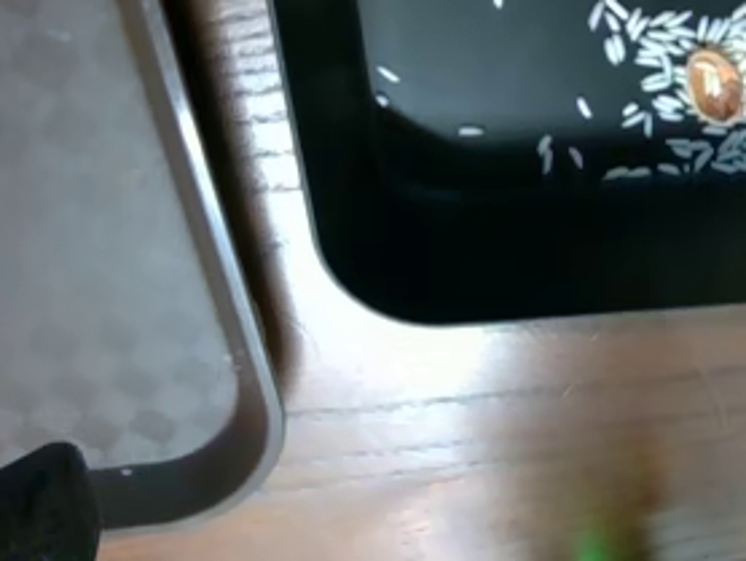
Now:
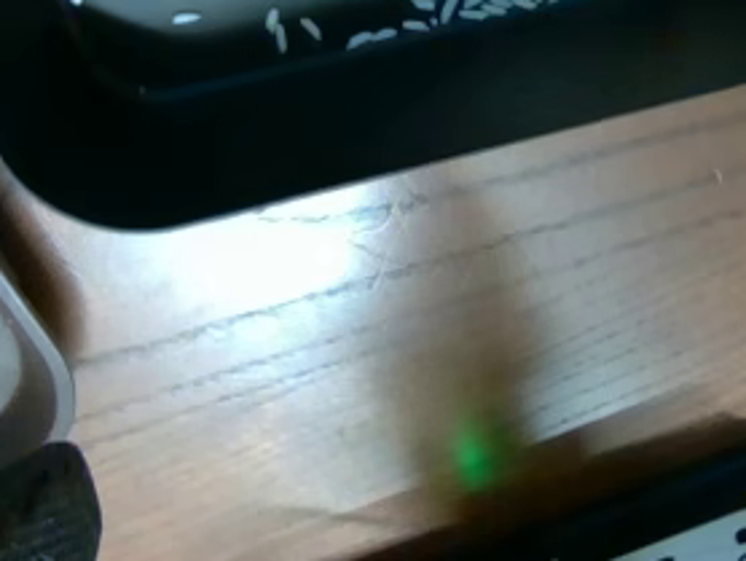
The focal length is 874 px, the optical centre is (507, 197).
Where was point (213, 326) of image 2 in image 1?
[409, 404]
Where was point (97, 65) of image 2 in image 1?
[383, 159]
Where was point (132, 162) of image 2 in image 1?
[402, 253]
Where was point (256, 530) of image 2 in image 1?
out of view
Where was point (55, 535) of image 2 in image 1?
on the gripper
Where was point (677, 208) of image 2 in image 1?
out of view
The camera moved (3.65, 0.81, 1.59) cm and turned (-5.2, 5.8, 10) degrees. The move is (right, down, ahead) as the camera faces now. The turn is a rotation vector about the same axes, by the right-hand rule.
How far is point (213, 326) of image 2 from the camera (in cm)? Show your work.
Match in image 1: (409, 404)
Lens distortion: small
With the camera's turn undone = (409, 404) rotated by (5.2, -5.8, -10) degrees = (352, 346)
Shift in x = 352 - 213 = 139 px
Pixels from centre = 352 - 507 = -155 px
Depth = (focal length * move right - pixels from centre * move ahead) / shift = (874 * 3.65 - (-155) * 1.59) / 139 = (3190.1 - (-246.45)) / 139 = 3436.55 / 139 = 24.7 cm
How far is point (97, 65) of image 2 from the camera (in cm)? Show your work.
Match in image 1: (383, 159)
Lens distortion: small
With the camera's turn undone = (383, 159) rotated by (5.2, -5.8, -10) degrees = (278, 108)
Shift in x = 278 - 97 = 181 px
Pixels from centre = 278 - 507 = -229 px
Depth = (focal length * move right - pixels from centre * move ahead) / shift = (874 * 3.65 - (-229) * 1.59) / 181 = (3190.1 - (-364.11)) / 181 = 3554.21 / 181 = 19.6 cm
